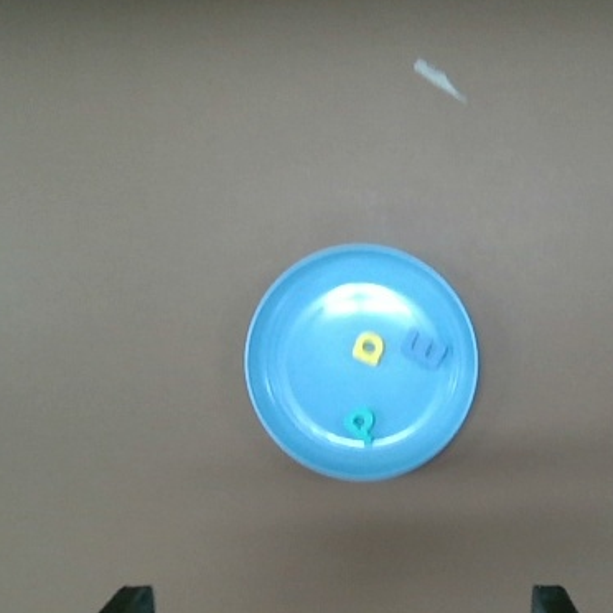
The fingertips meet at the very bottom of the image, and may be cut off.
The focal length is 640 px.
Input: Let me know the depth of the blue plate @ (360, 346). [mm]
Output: 550mm
